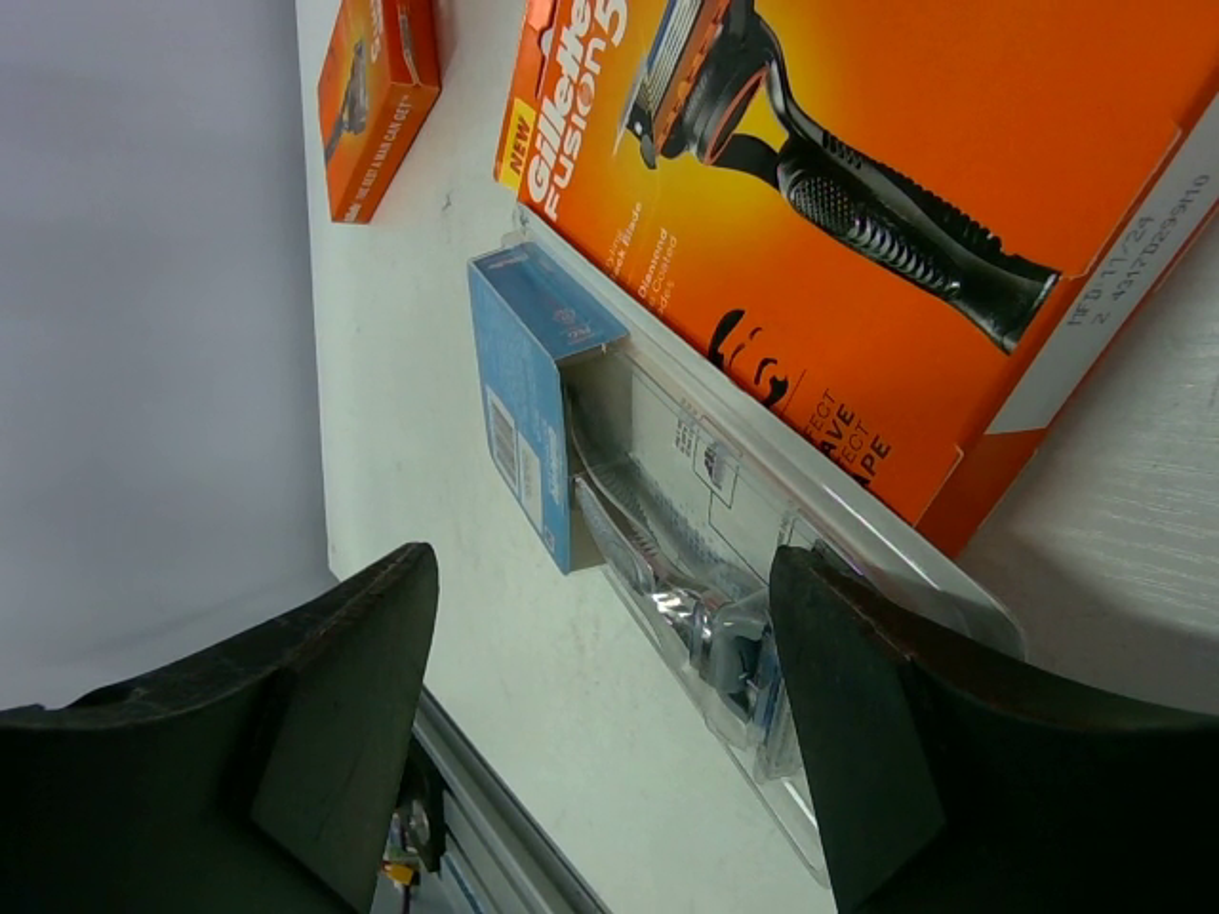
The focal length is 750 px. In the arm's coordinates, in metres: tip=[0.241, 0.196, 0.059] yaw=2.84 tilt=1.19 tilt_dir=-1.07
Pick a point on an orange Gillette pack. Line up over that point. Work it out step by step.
Orange Gillette pack: at (899, 210)
Where the gripper would land: (730, 527)
Error right in the picture ≈ 0.040 m
Error up in the picture ≈ 0.063 m
Picture right, in the arm's axes = (cos(yaw), sin(yaw)) = (cos(2.84), sin(2.84)) = (-0.955, 0.297)
Picture up, in the arm's axes = (-sin(yaw), cos(yaw)) = (-0.297, -0.955)
Move = error right · picture right + error up · picture up = 0.040 · (-0.955, 0.297) + 0.063 · (-0.297, -0.955) = (-0.057, -0.048) m
Goal = tip + move = (0.241, 0.196) + (-0.057, -0.048) = (0.184, 0.148) m
Distance to move = √((-0.057)² + (-0.048)²) = 0.075 m
Lined up already (within 0.02 m)? 0.075 ≥ 0.02, so no
